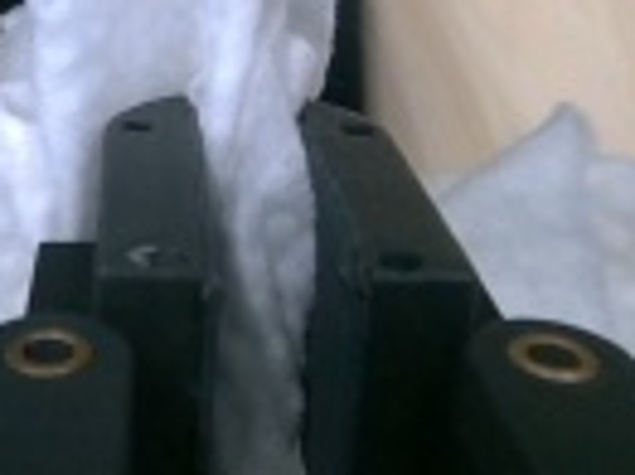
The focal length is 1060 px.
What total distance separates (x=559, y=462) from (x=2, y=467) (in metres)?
0.030

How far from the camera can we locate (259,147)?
0.087 meters

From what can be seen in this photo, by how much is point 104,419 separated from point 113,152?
2.6cm

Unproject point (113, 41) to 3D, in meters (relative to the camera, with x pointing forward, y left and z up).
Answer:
(0.085, 0.017, 0.016)

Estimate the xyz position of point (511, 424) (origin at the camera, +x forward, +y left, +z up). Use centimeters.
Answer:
(6.5, -1.1, -1.1)

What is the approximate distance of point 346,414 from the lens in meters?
0.077

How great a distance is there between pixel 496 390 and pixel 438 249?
1.2 cm

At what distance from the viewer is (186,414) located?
0.073 meters

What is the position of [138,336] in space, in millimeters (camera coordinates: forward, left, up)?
(70, 12, -7)

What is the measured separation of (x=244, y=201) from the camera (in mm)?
86

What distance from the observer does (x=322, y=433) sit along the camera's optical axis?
3.24 inches

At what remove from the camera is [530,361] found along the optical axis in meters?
0.072

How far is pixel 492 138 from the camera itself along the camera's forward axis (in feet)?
0.870

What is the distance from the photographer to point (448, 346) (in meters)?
0.075

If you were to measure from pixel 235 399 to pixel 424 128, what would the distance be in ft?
0.603

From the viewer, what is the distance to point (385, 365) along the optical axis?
7.4cm
